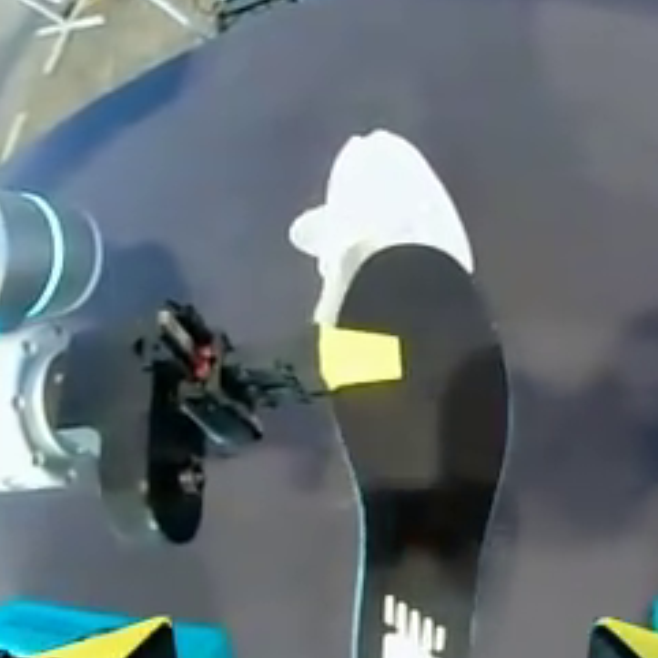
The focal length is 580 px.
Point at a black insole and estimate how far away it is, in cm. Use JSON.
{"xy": [424, 438], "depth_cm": 27.1}
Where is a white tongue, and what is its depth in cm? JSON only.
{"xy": [386, 200], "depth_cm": 40.4}
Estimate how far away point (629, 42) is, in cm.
42.0
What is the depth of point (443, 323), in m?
0.287
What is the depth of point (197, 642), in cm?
50.6
